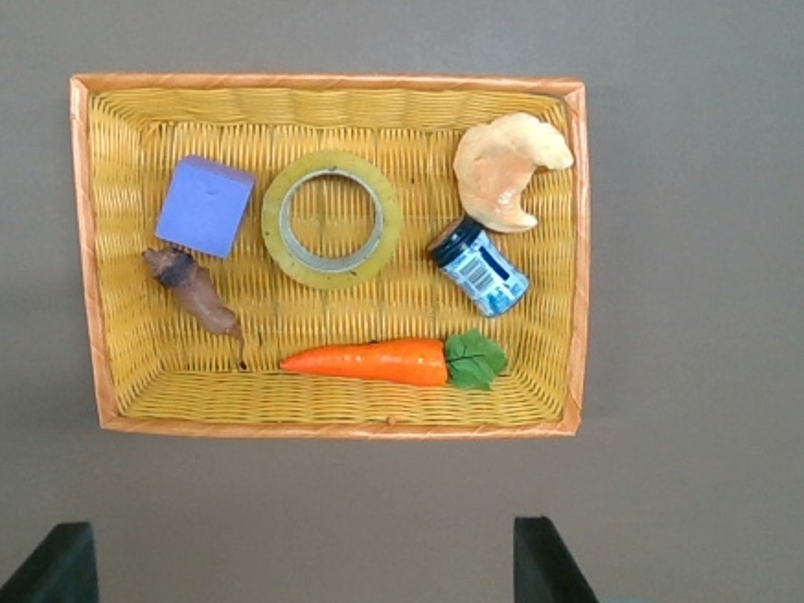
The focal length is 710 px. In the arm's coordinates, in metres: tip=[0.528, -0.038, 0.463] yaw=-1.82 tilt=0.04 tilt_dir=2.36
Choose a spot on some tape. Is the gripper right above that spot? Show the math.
Tape: at (322, 273)
Where the gripper would land: (345, 268)
Gap right in the picture ≈ -0.019 m
Gap up in the picture ≈ -0.004 m
Picture right, in the arm's axes = (cos(yaw), sin(yaw)) = (cos(-1.82), sin(-1.82)) = (-0.247, -0.969)
Picture up, in the arm's axes = (-sin(yaw), cos(yaw)) = (0.969, -0.247)
Move = gap right × picture right + gap up × picture up = -0.019 × (-0.247, -0.969) + (-0.004) × (0.969, -0.247) = (0.001, 0.019) m
Goal = tip + move = (0.528, -0.038) + (0.001, 0.019) = (0.529, -0.019) m
Length of the move = √(0.001² + 0.019²) = 0.019 m
Lined up (within 0.02 m)? 0.019 < 0.02, so yes
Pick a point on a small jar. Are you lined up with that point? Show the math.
Small jar: at (466, 254)
Where the gripper would land: (345, 268)
Gap right in the picture ≈ 0.098 m
Gap up in the picture ≈ 0.011 m
Picture right, in the arm's axes = (cos(yaw), sin(yaw)) = (cos(-1.82), sin(-1.82)) = (-0.247, -0.969)
Picture up, in the arm's axes = (-sin(yaw), cos(yaw)) = (0.969, -0.247)
Move = gap right × picture right + gap up × picture up = 0.098 × (-0.247, -0.969) + 0.011 × (0.969, -0.247) = (-0.014, -0.098) m
Goal = tip + move = (0.528, -0.038) + (-0.014, -0.098) = (0.514, -0.136) m
Length of the move = √((-0.014)² + (-0.098)²) = 0.099 m
Lined up (within 0.02 m)? 0.099 ≥ 0.02, so no
